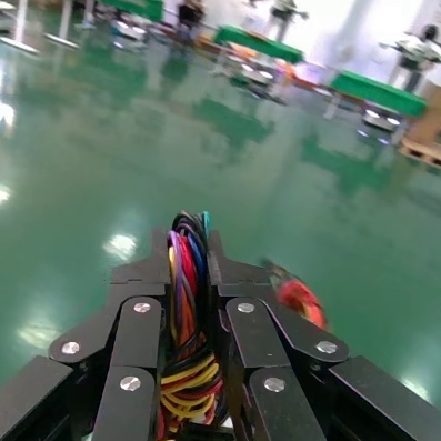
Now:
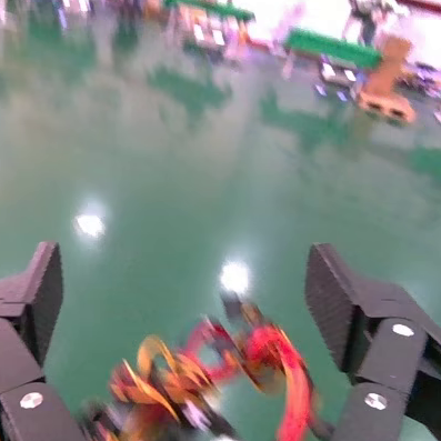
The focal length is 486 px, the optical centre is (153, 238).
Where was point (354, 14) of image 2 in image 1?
[402, 63]
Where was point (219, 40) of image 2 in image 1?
[266, 77]
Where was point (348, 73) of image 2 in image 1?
[391, 120]
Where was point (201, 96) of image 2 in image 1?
[243, 129]
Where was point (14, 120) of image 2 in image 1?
[69, 134]
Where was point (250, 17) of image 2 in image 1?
[299, 57]
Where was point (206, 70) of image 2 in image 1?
[250, 105]
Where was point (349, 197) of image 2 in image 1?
[381, 236]
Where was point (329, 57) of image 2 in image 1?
[373, 102]
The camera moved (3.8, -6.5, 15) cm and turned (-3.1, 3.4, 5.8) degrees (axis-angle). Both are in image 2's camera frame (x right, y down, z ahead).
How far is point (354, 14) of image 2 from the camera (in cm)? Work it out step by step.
Same point in image 1: (402, 63)
Lens distortion: small
With the camera's turn undone = (402, 63) rotated by (3.1, -3.4, -5.8) degrees = (352, 15)
Parallax in x = 352 - 354 = -2 px, too small to triangulate
Estimated depth ≈ 575.4 cm
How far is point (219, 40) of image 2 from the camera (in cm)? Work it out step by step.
Same point in image 1: (266, 77)
Lens distortion: small
With the camera's turn undone = (266, 77) rotated by (3.1, -3.4, -5.8) degrees = (220, 40)
Parallax in x = 220 - 219 = 1 px, too small to triangulate
Estimated depth ≈ 618.8 cm
